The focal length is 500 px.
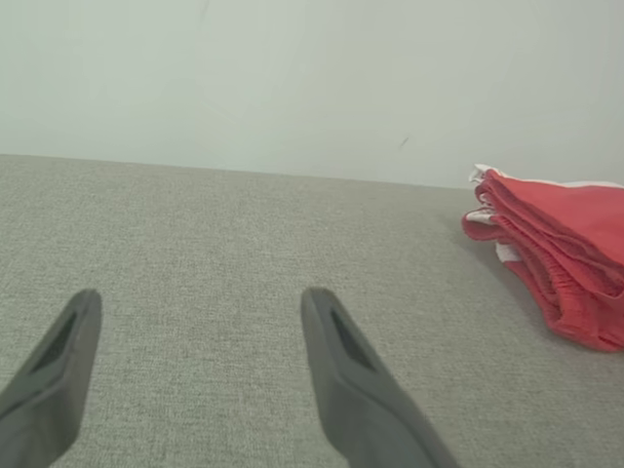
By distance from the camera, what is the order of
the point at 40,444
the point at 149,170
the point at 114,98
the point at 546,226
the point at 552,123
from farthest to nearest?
the point at 552,123, the point at 114,98, the point at 149,170, the point at 546,226, the point at 40,444

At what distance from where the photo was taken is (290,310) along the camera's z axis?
283 millimetres

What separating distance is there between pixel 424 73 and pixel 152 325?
527mm

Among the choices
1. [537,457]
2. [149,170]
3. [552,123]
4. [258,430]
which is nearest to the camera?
[258,430]

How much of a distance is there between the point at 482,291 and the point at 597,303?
0.060 metres

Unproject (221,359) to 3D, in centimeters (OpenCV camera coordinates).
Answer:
(-4.4, 6.2, 24.0)

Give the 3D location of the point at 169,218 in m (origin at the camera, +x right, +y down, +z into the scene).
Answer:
(-0.103, -0.013, 0.355)

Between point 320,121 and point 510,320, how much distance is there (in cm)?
41.2

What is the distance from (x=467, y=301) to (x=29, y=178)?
0.351 meters

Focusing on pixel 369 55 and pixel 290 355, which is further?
pixel 369 55

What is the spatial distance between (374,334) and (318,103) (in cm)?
43.4

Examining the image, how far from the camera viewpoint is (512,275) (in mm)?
369

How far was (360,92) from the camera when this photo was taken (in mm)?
661

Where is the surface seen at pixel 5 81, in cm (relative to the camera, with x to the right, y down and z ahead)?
(-36.8, -19.1, 55.8)

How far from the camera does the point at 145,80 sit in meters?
0.596

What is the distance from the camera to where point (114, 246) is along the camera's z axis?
0.306m

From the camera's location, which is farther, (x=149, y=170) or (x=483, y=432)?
(x=149, y=170)

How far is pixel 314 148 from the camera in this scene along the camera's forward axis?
0.680 metres

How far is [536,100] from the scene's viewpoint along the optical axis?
2.336ft

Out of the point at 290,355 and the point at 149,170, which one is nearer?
the point at 290,355

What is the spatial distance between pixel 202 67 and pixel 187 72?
0.019 m

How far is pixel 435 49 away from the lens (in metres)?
0.659

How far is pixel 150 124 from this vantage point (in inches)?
24.43
